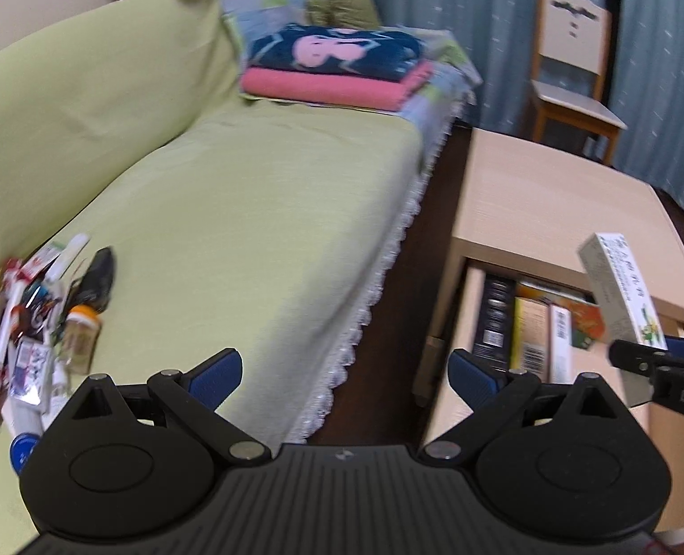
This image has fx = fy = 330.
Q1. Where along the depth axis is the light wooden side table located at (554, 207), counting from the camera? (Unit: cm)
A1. I'd say 37.9 cm.

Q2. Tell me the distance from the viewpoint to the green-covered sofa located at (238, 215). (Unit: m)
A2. Looks like 0.487 m.

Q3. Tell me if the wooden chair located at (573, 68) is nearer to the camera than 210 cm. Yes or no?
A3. Yes.

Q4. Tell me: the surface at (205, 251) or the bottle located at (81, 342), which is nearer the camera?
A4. Looks like the bottle located at (81, 342).

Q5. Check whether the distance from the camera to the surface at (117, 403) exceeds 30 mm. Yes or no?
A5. Yes.

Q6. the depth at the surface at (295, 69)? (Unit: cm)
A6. About 81.2 cm.

